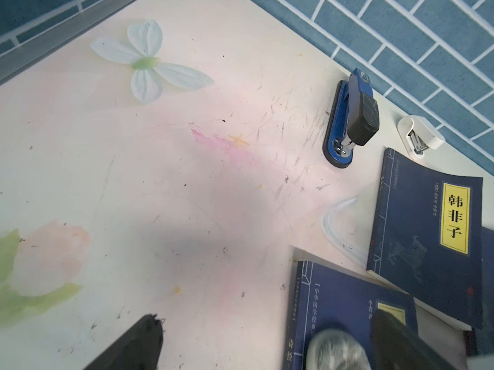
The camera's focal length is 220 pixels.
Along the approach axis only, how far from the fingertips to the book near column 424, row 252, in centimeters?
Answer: 13.8 centimeters.
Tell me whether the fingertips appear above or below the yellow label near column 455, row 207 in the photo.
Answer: Below.
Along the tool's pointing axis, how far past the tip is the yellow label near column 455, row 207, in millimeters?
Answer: 184 millimeters.
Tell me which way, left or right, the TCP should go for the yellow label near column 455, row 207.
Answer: Right.
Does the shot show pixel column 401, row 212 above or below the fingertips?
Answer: Above.
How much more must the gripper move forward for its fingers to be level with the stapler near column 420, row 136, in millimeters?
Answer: 270 millimeters.
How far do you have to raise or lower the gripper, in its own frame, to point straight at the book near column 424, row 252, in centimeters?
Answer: Down 9.1 centimeters.
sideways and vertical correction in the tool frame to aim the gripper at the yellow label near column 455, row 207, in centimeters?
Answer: Right 24.6 centimeters; down 6.2 centimeters.
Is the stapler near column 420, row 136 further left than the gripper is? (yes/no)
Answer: No.
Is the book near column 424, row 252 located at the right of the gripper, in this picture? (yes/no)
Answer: Yes.
